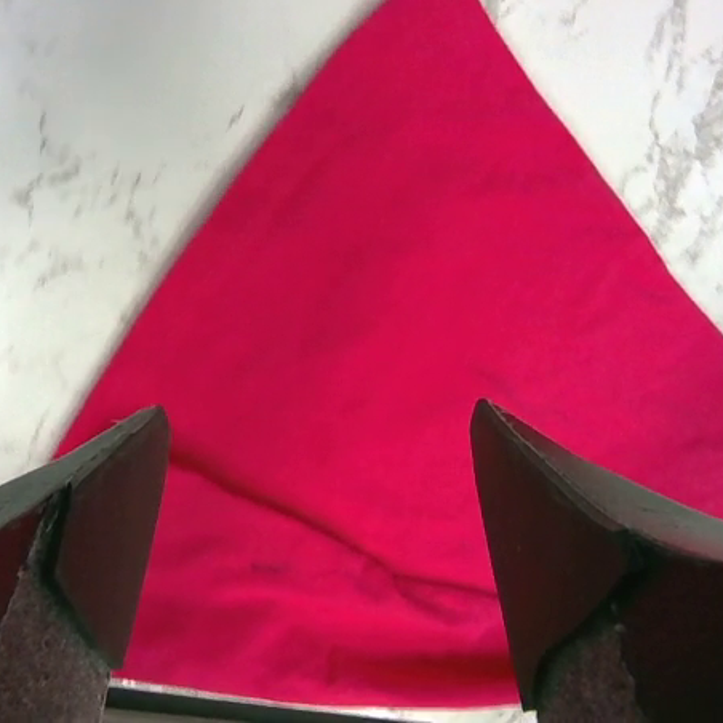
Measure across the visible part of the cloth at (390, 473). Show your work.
Actual size ≈ 32.6 cm
Edge pixels: (182, 684), (636, 226)
Size in the image = √((636 − 182)² + (684 − 226)²) = 645 px
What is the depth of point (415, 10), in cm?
23.2
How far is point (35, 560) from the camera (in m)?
0.081
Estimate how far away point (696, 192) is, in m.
0.340
